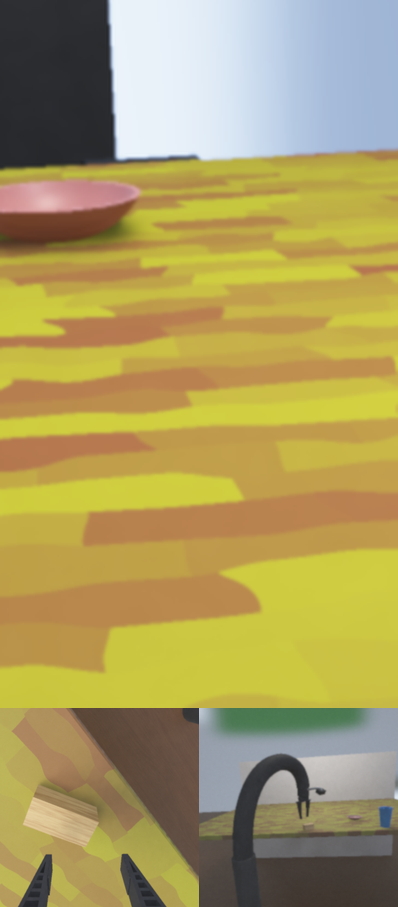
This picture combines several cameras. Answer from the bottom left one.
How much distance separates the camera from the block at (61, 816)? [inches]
Roughly 8.1 inches.
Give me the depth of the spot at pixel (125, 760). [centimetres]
97.5 centimetres from the camera.
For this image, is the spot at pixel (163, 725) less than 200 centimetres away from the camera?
yes
